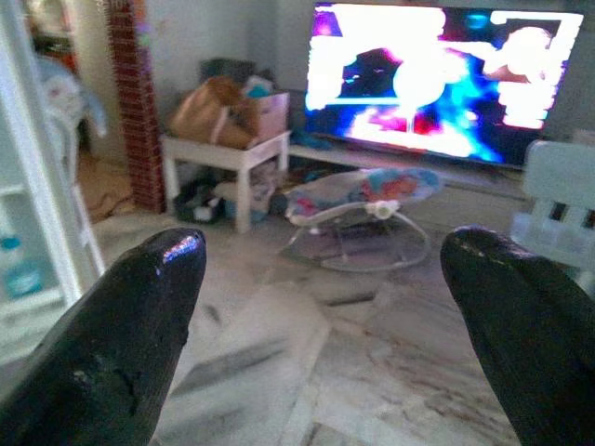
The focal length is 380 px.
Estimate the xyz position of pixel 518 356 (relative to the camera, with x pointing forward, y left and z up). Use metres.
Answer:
(0.073, -0.043, -0.027)

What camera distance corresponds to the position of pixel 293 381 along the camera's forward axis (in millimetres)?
1045

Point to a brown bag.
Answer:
(209, 111)

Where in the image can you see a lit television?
(437, 80)

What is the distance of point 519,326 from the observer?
7.2cm

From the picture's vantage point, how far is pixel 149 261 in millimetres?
76

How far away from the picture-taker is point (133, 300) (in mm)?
67

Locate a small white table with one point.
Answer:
(223, 150)

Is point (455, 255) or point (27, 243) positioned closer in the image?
point (455, 255)

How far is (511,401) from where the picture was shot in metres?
0.075

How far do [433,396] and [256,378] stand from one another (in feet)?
1.616

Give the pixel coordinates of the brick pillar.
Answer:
(130,93)

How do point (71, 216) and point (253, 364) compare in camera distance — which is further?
point (253, 364)

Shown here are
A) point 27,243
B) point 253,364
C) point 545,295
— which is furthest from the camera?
point 253,364

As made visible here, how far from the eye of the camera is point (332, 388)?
1.032 meters

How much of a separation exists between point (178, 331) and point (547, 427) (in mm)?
73

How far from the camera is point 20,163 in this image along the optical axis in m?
0.644

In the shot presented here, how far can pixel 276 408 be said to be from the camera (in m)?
0.972

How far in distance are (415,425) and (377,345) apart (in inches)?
10.61

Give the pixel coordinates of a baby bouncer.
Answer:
(358, 200)

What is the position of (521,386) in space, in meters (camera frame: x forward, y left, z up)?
(0.072, -0.043, -0.032)

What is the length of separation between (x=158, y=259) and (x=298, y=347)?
1151mm
